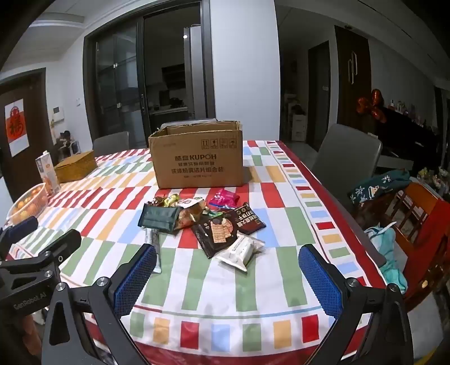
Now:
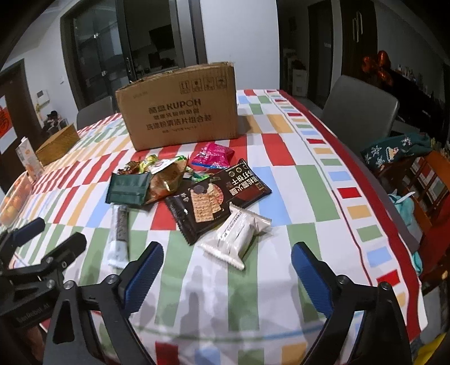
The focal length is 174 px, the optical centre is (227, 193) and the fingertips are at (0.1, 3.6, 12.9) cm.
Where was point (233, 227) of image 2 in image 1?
[240, 245]
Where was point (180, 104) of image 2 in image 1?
[201, 156]
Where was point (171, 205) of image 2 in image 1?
[196, 231]
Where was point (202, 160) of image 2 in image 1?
[217, 202]
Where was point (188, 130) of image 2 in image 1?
[204, 177]
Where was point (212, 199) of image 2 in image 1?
[225, 228]
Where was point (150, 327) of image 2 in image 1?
[178, 311]
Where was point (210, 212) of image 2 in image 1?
[224, 237]
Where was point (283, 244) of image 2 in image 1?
[273, 259]
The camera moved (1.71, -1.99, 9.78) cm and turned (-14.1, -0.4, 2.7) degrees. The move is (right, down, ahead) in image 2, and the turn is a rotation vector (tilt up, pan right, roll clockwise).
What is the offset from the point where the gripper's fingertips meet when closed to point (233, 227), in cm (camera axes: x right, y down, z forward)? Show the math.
Match in image 1: (240, 245)
Lens distortion: too large to triangulate
Estimated depth ~ 16.9 cm
Right of the camera = (x - centre x) * depth / focal length = (233 - 227) * 16.9 / 174 = 0.6 cm
Down from the camera = (y - centre y) * depth / focal length = (227 - 193) * 16.9 / 174 = 3.3 cm
Offset = (right, down, depth) - fingertips = (0.6, 3.3, 16.9) - (0.1, 3.6, 12.9) = (0.5, -0.3, 4.0) cm
Would closing now pinch that exact spot? no
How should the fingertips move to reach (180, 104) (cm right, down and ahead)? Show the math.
Match in image 1: (201, 156)
Lens distortion: too large to triangulate
Estimated depth ~ 27.8 cm
Right of the camera ~ -8.5 cm
Down from the camera ~ -16.3 cm
Offset = (right, down, depth) - fingertips = (-8.5, -16.3, 27.8) - (0.1, 3.6, 12.9) = (-8.6, -19.9, 14.9) cm
Would closing now pinch that exact spot? no
